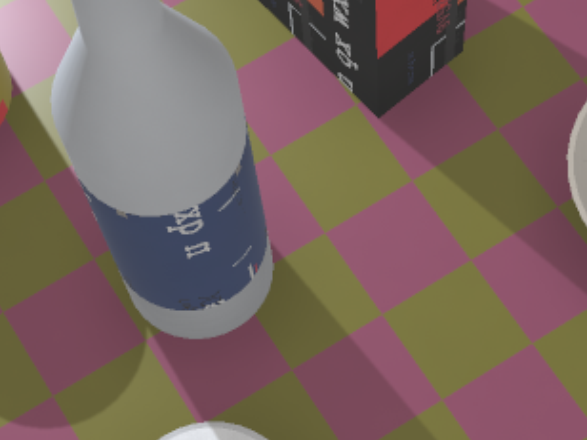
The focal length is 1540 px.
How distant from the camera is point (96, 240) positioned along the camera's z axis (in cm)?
80.3

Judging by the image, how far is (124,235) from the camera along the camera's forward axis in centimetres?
66.8

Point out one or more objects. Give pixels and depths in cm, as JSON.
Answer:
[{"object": "bottle", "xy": [155, 130], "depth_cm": 59.3}]

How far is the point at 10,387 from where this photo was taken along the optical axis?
2.535ft

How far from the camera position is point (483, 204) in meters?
0.798

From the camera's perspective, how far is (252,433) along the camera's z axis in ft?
2.366
